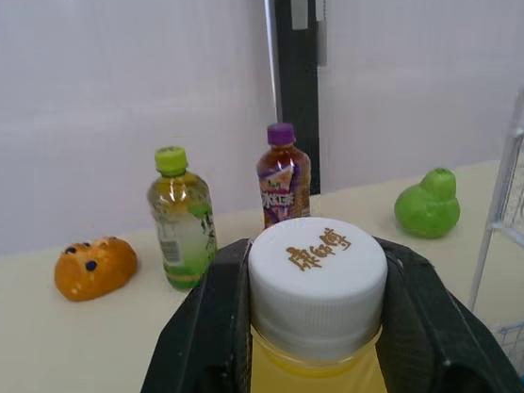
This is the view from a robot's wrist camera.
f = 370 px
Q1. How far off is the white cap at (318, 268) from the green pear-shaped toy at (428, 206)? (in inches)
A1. 15.8 in

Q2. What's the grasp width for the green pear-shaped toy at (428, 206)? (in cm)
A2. 8.0 cm

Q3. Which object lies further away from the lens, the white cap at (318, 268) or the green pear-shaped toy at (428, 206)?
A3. the green pear-shaped toy

